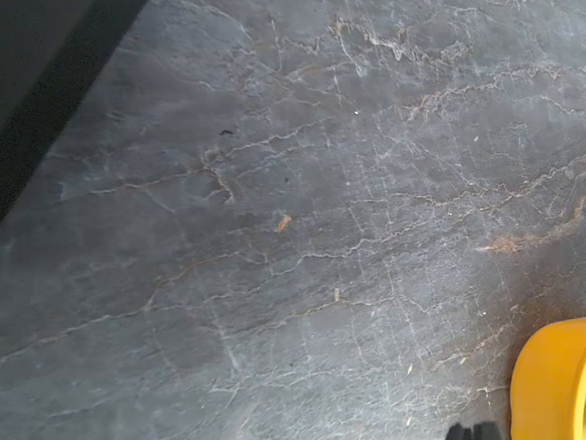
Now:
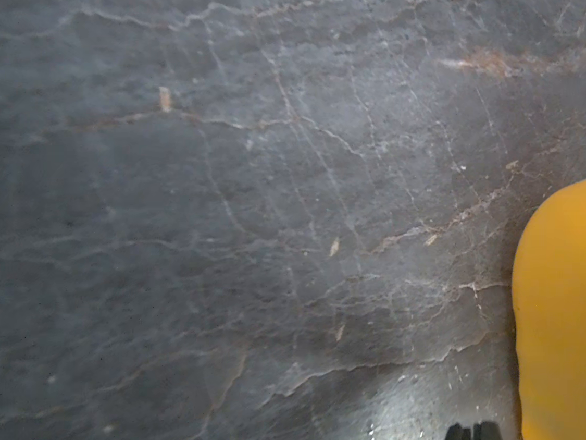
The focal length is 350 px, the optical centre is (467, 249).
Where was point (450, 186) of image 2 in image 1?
[476, 326]
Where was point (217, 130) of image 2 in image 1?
[358, 308]
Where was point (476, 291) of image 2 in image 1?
[488, 392]
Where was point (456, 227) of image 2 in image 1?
[478, 351]
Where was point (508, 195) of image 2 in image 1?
[510, 328]
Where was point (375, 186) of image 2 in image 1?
[434, 331]
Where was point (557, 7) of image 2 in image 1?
[548, 200]
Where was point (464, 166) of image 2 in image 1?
[485, 312]
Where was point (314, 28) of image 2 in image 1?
[409, 242]
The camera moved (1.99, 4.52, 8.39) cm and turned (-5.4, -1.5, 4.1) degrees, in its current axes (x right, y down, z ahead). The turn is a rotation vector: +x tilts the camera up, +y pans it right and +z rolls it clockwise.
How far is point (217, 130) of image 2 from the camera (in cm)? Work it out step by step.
Match in image 1: (358, 308)
Lens distortion: small, but non-square pixels can throw off triangulation
Estimated depth ≈ 9.6 cm
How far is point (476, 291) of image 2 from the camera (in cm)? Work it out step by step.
Match in image 1: (488, 392)
Lens distortion: small, but non-square pixels can throw off triangulation
Estimated depth ≈ 13.6 cm
